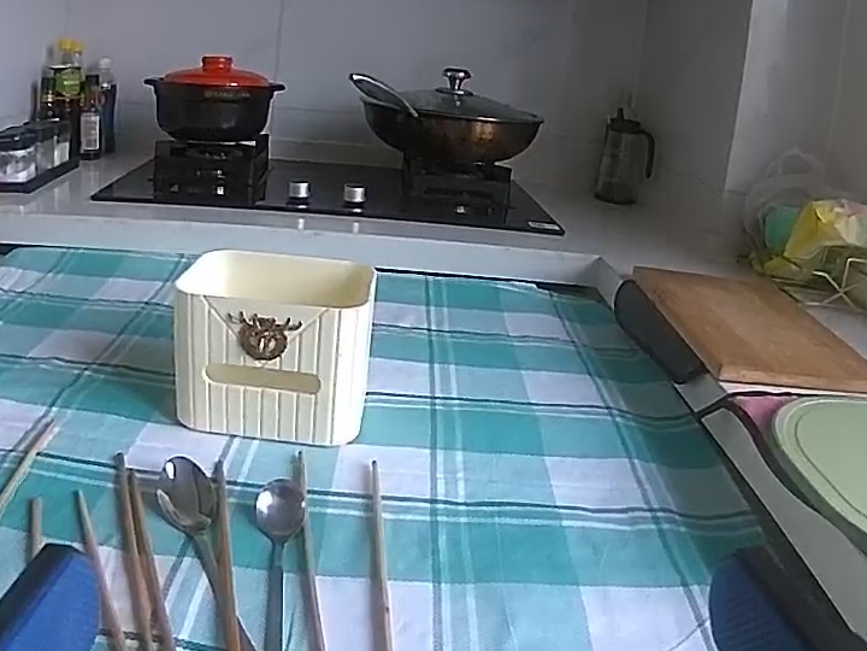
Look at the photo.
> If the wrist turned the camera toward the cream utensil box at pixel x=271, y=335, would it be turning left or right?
Left.
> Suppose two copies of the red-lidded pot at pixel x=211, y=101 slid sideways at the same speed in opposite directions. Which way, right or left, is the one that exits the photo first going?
Left.
